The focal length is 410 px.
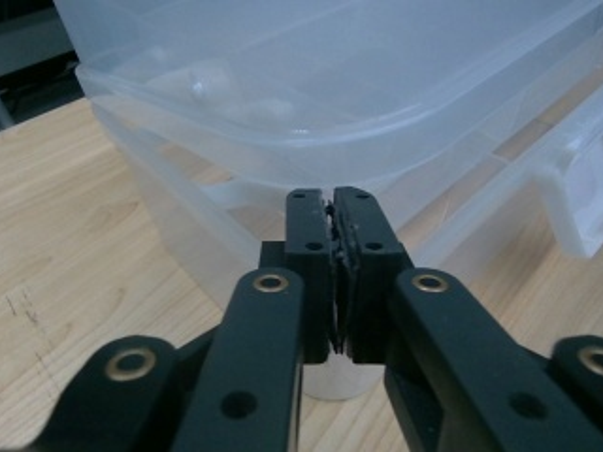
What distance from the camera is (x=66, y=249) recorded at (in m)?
0.267

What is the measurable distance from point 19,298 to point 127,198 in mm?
95

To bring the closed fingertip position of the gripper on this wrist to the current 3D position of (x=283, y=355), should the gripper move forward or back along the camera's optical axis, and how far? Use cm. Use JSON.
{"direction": "back", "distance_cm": 5.4}

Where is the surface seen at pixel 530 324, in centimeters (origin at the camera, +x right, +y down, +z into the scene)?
(12.3, 5.3, 22.0)

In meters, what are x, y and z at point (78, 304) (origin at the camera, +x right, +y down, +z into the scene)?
(-0.131, 0.046, 0.237)

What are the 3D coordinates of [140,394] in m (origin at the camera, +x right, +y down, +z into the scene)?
(-0.021, 0.022, 0.053)

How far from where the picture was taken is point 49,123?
375mm

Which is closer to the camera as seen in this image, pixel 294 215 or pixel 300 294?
pixel 300 294

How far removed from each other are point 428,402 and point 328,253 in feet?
0.107

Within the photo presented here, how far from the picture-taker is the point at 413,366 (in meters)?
0.072

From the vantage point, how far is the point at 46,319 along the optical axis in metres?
0.230

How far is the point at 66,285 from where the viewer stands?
24.7cm

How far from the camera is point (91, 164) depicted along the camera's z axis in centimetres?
33.0

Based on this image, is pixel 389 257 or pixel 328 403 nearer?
pixel 389 257

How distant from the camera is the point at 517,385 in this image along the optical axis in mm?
52

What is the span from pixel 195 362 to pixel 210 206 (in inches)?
3.13

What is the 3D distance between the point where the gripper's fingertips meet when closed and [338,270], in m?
0.023

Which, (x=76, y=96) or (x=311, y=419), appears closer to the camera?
(x=311, y=419)

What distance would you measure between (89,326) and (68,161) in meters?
0.170

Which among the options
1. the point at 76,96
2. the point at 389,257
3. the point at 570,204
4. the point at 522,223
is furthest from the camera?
the point at 76,96

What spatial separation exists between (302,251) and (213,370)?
0.113 ft

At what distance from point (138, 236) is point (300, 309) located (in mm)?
233

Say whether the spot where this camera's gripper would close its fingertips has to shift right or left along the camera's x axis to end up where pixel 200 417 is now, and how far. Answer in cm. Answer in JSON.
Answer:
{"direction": "left", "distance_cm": 2.1}

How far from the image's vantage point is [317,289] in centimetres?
8.4

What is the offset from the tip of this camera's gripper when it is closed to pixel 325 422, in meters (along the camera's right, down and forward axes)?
(0.002, 0.089, 0.077)

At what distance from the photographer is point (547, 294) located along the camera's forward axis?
23.3 centimetres

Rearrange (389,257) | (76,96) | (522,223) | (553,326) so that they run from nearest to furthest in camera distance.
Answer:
(389,257) → (553,326) → (522,223) → (76,96)
